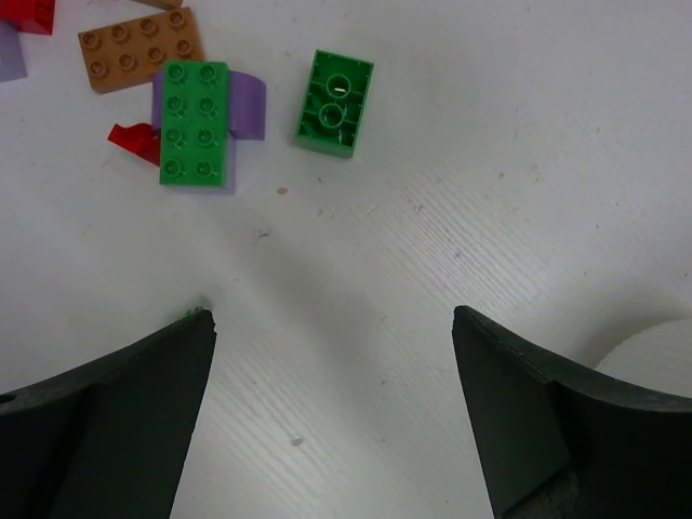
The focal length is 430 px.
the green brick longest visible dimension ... 2 inches
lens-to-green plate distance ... 8 inches
